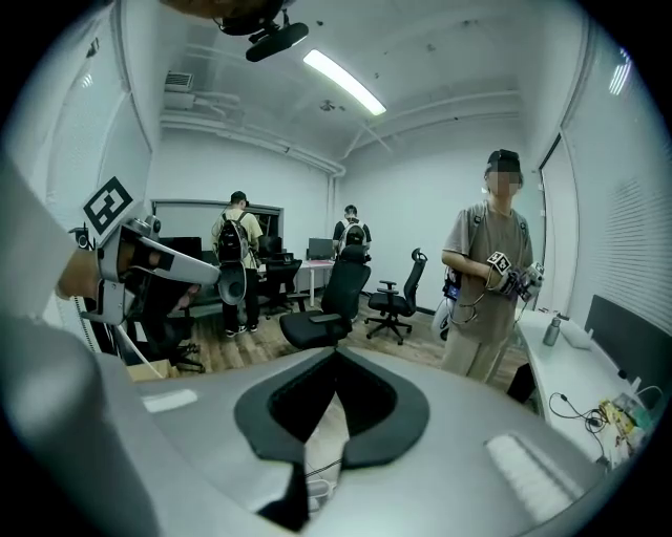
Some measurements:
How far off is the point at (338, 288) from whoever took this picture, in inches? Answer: 59 inches or so.
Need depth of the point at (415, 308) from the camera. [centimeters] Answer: The point at (415, 308) sits about 178 centimeters away.
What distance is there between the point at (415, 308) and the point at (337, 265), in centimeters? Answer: That's roughly 108 centimeters.
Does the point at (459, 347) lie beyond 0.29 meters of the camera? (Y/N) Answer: Y
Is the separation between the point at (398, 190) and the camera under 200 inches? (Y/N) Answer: Y
